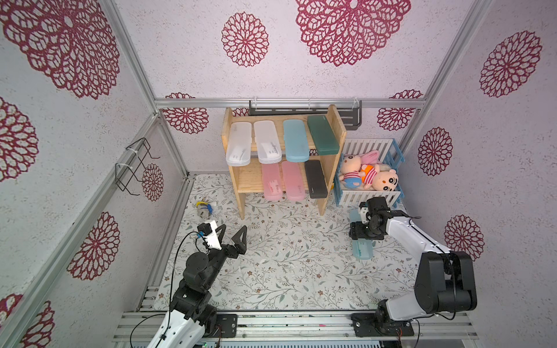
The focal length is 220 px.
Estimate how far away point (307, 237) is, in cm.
98.2
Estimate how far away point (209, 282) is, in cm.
60.7
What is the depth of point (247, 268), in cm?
89.4
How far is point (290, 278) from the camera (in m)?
0.865
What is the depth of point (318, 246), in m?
0.953
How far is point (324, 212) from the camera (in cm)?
105.1
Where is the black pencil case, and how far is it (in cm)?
(316, 182), 89.6 cm
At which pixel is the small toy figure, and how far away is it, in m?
(204, 210), 1.016 m
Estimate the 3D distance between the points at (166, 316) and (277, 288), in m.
0.415
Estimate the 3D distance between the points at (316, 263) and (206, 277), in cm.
48.5
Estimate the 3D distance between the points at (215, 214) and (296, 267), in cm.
46.7
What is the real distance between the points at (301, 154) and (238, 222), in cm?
51.9
